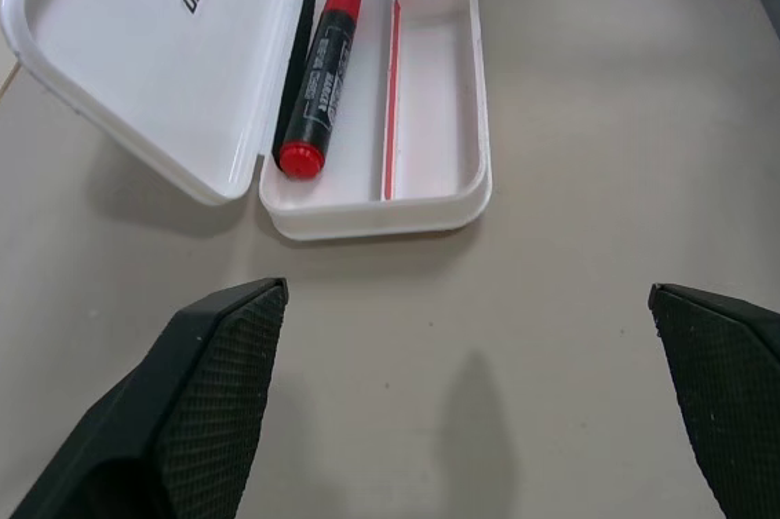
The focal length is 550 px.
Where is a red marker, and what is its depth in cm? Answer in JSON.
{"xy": [317, 83], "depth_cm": 22.6}
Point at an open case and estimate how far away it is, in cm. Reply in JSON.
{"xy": [160, 54], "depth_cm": 18.6}
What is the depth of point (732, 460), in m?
0.077
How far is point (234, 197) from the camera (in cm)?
19.3
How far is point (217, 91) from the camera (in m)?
0.208
